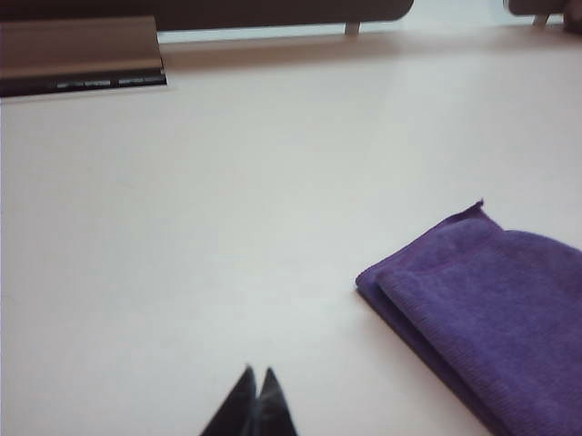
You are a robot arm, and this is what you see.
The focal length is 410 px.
If you stretched a string from the spot at (x=309, y=254) straight to the spot at (x=193, y=195), how long would it be? Roughly is fine.
=> The actual distance between the spot at (x=309, y=254) and the spot at (x=193, y=195) is close to 125 millimeters.
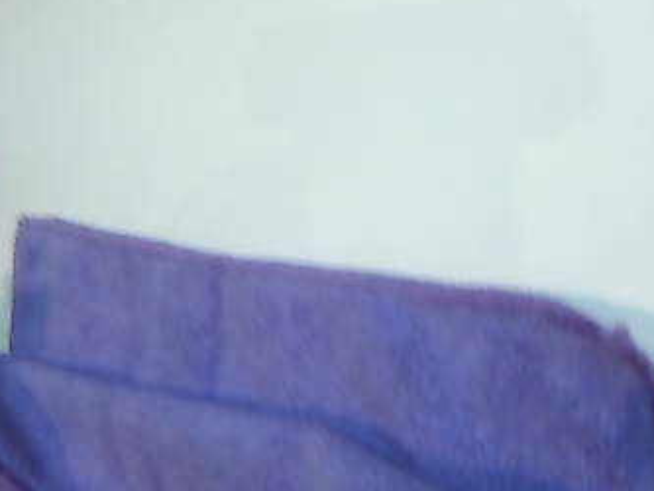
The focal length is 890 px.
If you stretched a string from the spot at (x=93, y=458) straight to the spot at (x=87, y=158), how long would it be? Roughly is fine.
=> The actual distance between the spot at (x=93, y=458) and the spot at (x=87, y=158) is close to 114 millimeters.
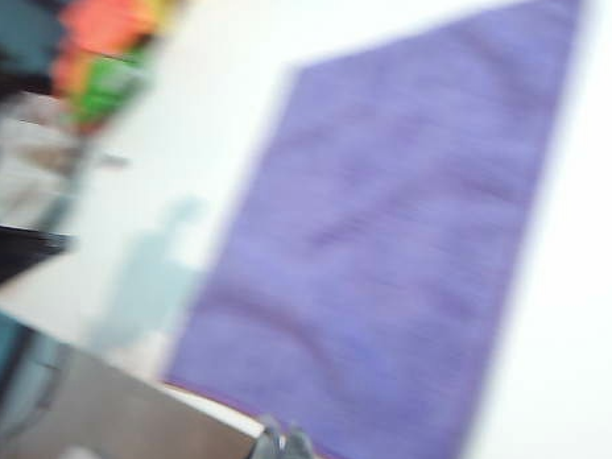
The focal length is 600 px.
If you stretched a string from the spot at (x=517, y=20) straight to the spot at (x=578, y=77), how long would it be? Roughly is fine.
=> The actual distance between the spot at (x=517, y=20) and the spot at (x=578, y=77) is close to 71 millimeters.
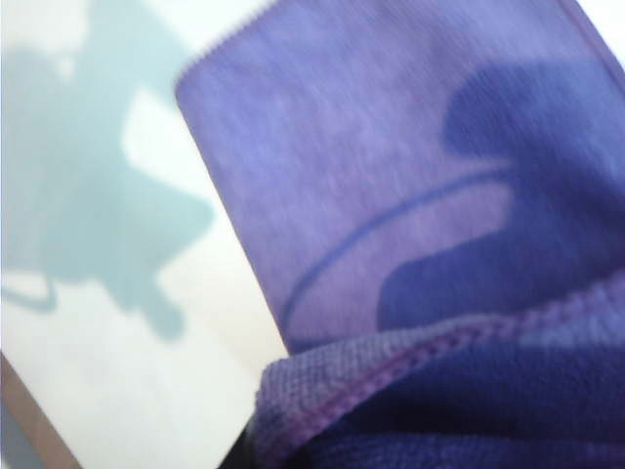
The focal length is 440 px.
If you stretched a string from the spot at (x=488, y=240) straight to the spot at (x=284, y=141), how long would it be? Roughly is fine.
=> The actual distance between the spot at (x=488, y=240) and the spot at (x=284, y=141) is close to 91 millimeters.
